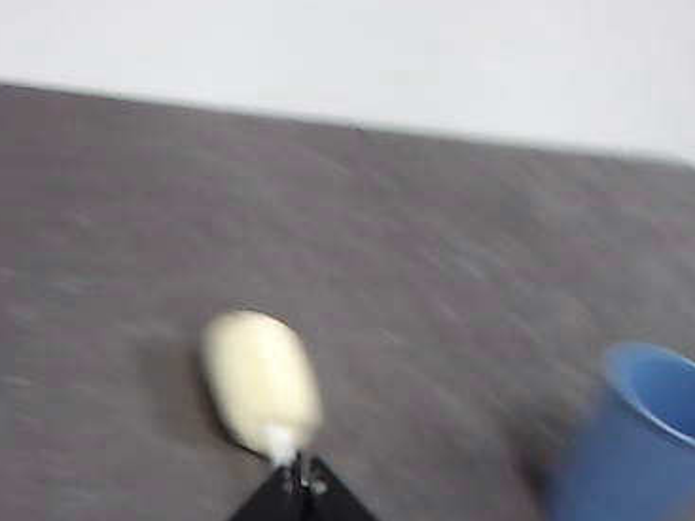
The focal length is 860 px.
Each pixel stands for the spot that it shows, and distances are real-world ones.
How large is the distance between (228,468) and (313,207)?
0.321 meters

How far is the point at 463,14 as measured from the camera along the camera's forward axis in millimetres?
860

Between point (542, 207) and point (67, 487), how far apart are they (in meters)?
0.608

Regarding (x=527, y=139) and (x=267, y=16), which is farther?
(x=527, y=139)

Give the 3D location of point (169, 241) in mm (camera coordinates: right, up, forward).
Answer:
(-127, 14, 611)

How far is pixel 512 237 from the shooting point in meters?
0.804

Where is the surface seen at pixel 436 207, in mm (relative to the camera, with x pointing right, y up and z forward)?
(82, 49, 806)

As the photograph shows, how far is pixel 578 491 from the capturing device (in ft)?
1.552

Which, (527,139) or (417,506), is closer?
(417,506)

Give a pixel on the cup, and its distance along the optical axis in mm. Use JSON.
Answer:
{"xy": [658, 451], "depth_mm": 427}

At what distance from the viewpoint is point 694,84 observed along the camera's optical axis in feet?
3.385

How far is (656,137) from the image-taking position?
3.491ft

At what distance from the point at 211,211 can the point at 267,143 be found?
0.159 metres

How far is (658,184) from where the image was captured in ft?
3.478

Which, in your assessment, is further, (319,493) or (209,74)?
(209,74)

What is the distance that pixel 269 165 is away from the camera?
76.7 cm

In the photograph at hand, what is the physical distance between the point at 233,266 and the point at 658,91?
62.6 centimetres

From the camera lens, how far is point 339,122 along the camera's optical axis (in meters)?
0.884
